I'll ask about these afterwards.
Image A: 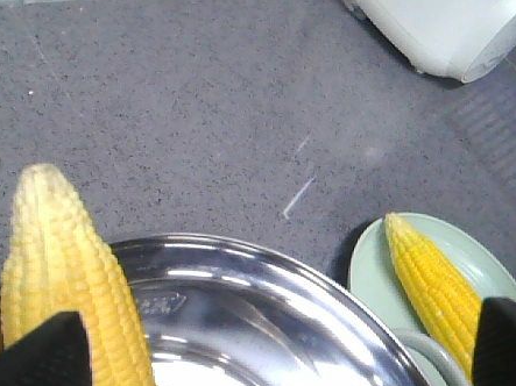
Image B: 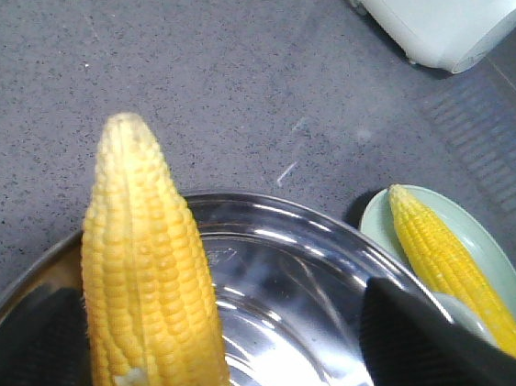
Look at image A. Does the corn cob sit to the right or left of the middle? Right.
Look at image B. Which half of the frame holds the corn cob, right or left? Left.
